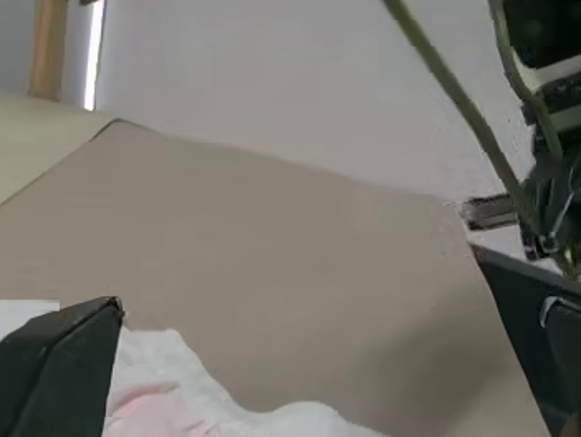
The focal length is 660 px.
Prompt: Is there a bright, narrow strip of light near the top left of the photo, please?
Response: Yes, there is.

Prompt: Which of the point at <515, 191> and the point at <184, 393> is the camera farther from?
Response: point at <184, 393>

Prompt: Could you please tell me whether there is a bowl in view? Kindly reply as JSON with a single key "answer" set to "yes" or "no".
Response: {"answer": "no"}

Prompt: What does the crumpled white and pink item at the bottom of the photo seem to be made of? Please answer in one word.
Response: Fabric

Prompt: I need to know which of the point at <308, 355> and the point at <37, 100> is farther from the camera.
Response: point at <37, 100>

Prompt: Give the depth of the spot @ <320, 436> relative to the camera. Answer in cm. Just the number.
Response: 28.6

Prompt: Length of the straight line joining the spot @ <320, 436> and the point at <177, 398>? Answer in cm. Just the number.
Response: 7.1

